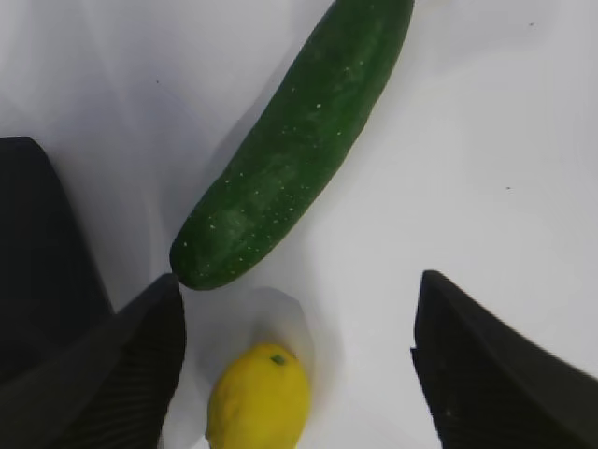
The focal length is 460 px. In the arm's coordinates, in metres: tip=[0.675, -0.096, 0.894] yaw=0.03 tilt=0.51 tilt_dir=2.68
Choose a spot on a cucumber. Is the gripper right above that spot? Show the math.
Cucumber: at (306, 131)
Going straight down, the gripper lands at: (394, 220)
Offset right in the image ~ -0.029 m
Offset up in the image ~ 0.043 m
Image right, in the arm's axes = (cos(yaw), sin(yaw)) = (cos(0.03), sin(0.03)) = (1.000, 0.030)
Image up, in the arm's axes = (-sin(yaw), cos(yaw)) = (-0.030, 1.000)
Move = offset right * image right + offset up * image up = -0.029 * (1.000, 0.030) + 0.043 * (-0.030, 1.000) = (-0.030, 0.042) m
Target = tip + move = (0.675, -0.096) + (-0.030, 0.042) = (0.645, -0.054) m
Length of the move = sqrt((-0.030)**2 + 0.042**2) = 0.052 m
Lined up (within 0.02 m)? 0.052 >= 0.02, so no
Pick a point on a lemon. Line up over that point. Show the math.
Lemon: at (258, 407)
Going straight down, the gripper lands at: (394, 220)
Offset right in the image ~ -0.050 m
Offset up in the image ~ -0.084 m
Image right, in the arm's axes = (cos(yaw), sin(yaw)) = (cos(0.03), sin(0.03)) = (1.000, 0.030)
Image up, in the arm's axes = (-sin(yaw), cos(yaw)) = (-0.030, 1.000)
Move = offset right * image right + offset up * image up = -0.050 * (1.000, 0.030) + (-0.084) * (-0.030, 1.000) = (-0.047, -0.086) m
Target = tip + move = (0.675, -0.096) + (-0.047, -0.086) = (0.628, -0.182) m
Length of the move = sqrt((-0.047)**2 + (-0.086)**2) = 0.098 m
Already lined up (within 0.02 m)? 0.098 >= 0.02, so no
